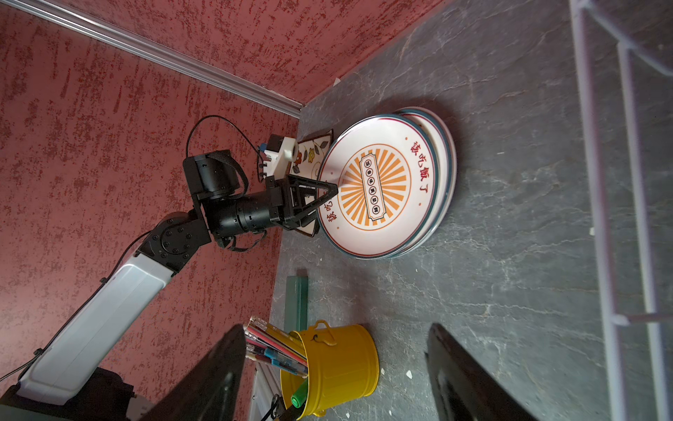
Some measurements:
depth reading for pixel (351, 279) (centimeters): 42
pixel (515, 301) depth from viewpoint (centimeters): 22
depth reading for the top round plate at (379, 186) (centimeters): 35
